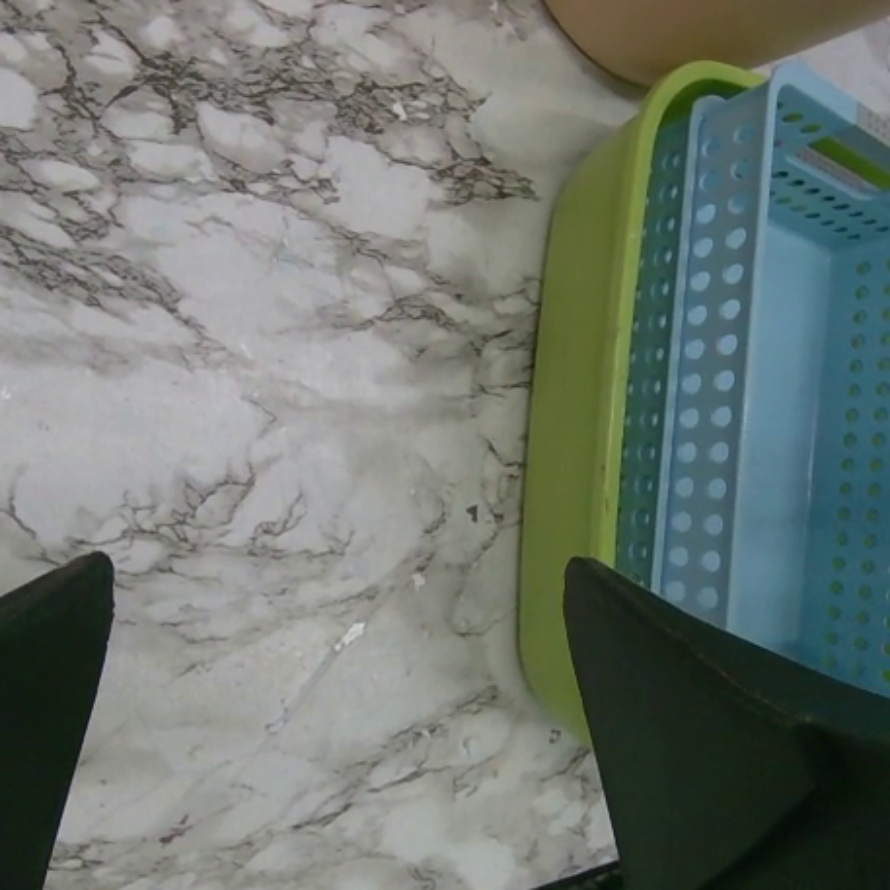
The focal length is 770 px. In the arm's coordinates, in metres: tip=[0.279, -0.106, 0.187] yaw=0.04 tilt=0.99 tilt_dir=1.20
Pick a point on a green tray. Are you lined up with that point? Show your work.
Green tray: pixel (600, 209)
Spot straight below the gripper: (117, 524)
Gap right in the image ≈ 0.200 m
Gap up in the image ≈ 0.141 m
Image right, in the arm's axes = (cos(yaw), sin(yaw)) = (cos(0.04), sin(0.04)) = (0.999, 0.040)
Image up, in the arm's axes = (-sin(yaw), cos(yaw)) = (-0.040, 0.999)
Move = gap right × image right + gap up × image up = 0.200 × (0.999, 0.040) + 0.141 × (-0.040, 0.999) = (0.194, 0.149) m
Goal = tip + move = (0.279, -0.106) + (0.194, 0.149) = (0.473, 0.043) m
Distance to move = √(0.194² + 0.149²) = 0.245 m
Lined up (within 0.02 m)? 0.245 ≥ 0.02, so no
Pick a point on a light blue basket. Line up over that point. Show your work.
Light blue basket: pixel (820, 400)
Spot straight below the gripper: (117, 524)
Gap right in the image ≈ 0.410 m
Gap up in the image ≈ 0.067 m
Image right, in the arm's axes = (cos(yaw), sin(yaw)) = (cos(0.04), sin(0.04)) = (0.999, 0.040)
Image up, in the arm's axes = (-sin(yaw), cos(yaw)) = (-0.040, 0.999)
Move = gap right × image right + gap up × image up = 0.410 × (0.999, 0.040) + 0.067 × (-0.040, 0.999) = (0.407, 0.083) m
Goal = tip + move = (0.279, -0.106) + (0.407, 0.083) = (0.686, -0.023) m
Distance to move = √(0.407² + 0.083²) = 0.415 m
Lined up before the move (within 0.02 m)? 0.415 ≥ 0.02, so no
